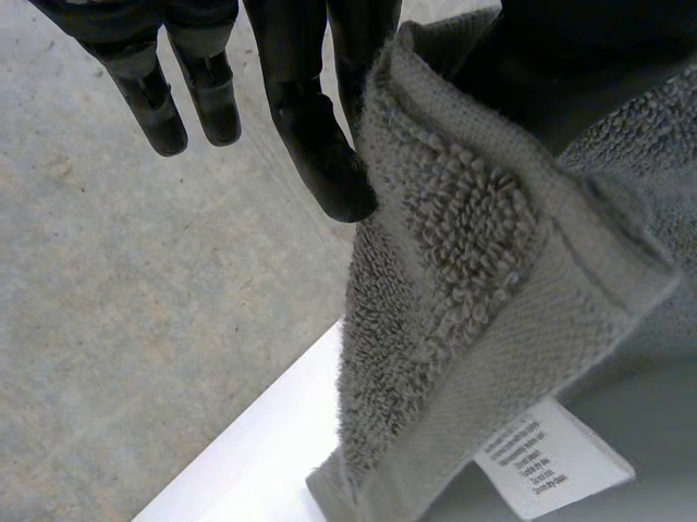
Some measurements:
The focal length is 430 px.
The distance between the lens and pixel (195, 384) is 23.8 inches.
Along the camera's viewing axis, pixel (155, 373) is 22.8 inches out.
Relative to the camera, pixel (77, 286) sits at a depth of 21.4 inches.
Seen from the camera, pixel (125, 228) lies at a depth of 22.6 inches.
